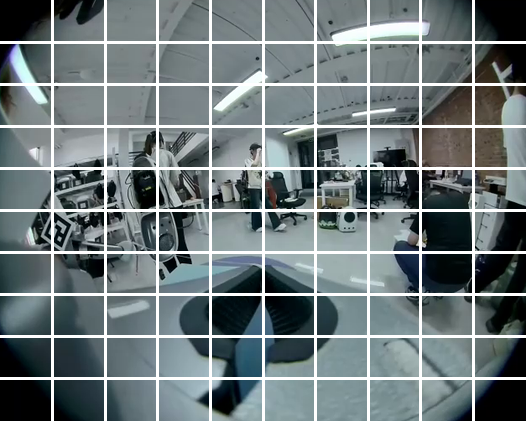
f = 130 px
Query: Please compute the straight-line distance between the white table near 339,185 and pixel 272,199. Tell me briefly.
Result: About 223 cm.
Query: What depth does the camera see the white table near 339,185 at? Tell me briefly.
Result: Maybe 199 cm.
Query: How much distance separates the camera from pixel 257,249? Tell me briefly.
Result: Roughly 181 cm from the viewpoint.
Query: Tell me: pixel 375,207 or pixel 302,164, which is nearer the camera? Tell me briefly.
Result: Pixel 375,207, by the look of it.
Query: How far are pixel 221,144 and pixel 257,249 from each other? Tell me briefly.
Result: I get 447 cm.
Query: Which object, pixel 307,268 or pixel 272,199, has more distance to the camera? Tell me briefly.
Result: The farther one is pixel 272,199.
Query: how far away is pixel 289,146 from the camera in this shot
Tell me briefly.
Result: The camera is 468 cm from pixel 289,146.
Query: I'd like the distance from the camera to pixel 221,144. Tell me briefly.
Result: Looks like 453 cm.
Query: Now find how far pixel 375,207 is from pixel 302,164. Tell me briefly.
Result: That's roughly 334 cm.
